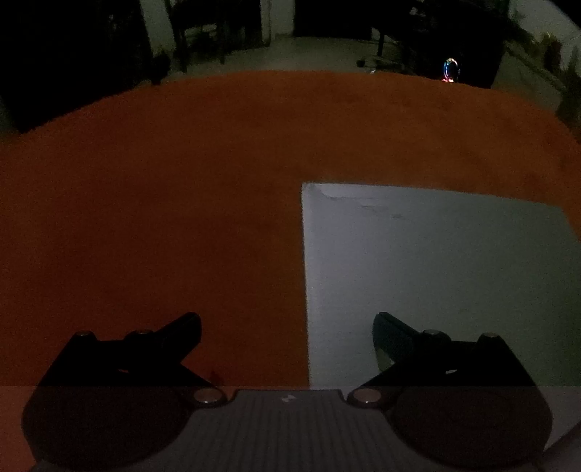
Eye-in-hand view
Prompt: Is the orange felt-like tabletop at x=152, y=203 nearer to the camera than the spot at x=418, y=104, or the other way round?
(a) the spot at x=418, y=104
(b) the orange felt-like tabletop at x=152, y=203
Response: b

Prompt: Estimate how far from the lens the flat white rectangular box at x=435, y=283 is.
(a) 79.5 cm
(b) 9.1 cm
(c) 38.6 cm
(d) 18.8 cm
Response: d

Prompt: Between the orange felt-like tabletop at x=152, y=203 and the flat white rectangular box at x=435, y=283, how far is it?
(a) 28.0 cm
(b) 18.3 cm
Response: a

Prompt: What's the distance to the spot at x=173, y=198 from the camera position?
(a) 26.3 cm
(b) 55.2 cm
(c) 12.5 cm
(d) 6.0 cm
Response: a

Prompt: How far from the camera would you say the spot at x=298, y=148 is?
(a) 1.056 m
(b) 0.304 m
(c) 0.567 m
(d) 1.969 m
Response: b

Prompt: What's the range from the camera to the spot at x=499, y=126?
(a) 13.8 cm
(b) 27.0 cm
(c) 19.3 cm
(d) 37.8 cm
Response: d

